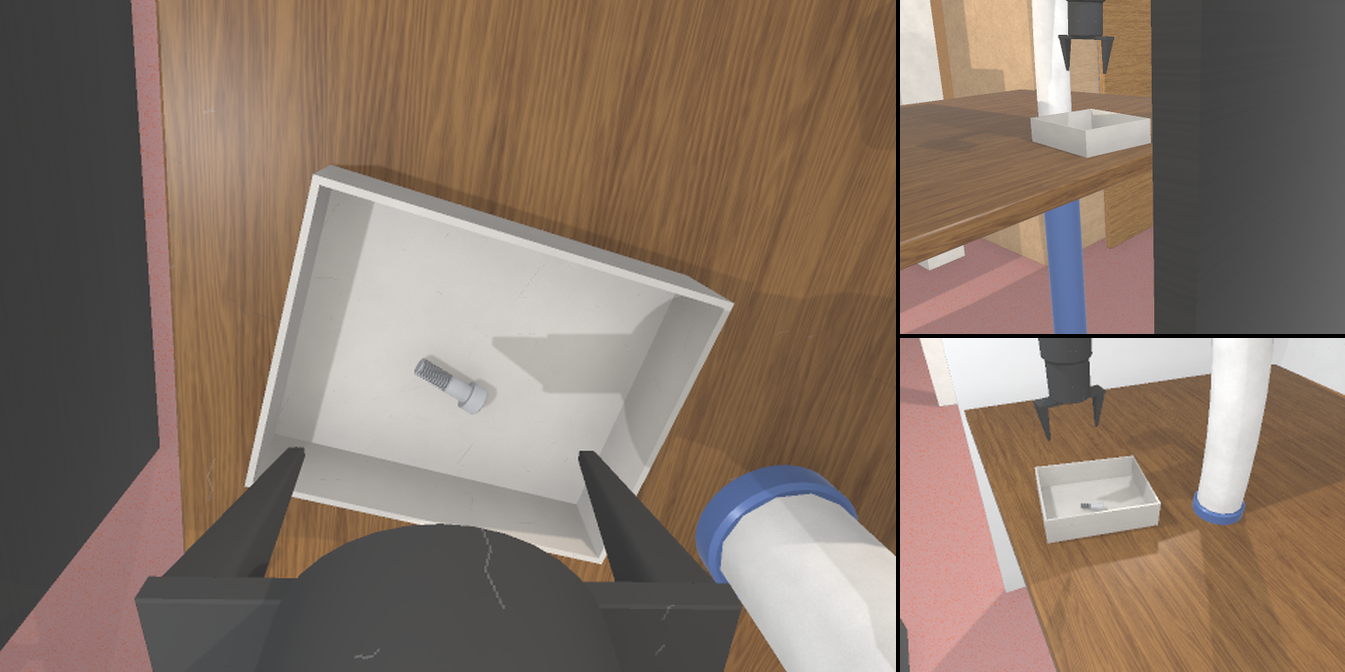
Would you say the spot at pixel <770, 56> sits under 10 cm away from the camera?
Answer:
No
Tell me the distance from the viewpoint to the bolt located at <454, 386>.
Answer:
28.8 cm
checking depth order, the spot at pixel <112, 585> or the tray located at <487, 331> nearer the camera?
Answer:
The tray located at <487, 331>
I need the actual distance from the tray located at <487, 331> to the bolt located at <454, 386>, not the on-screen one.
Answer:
3.3 cm
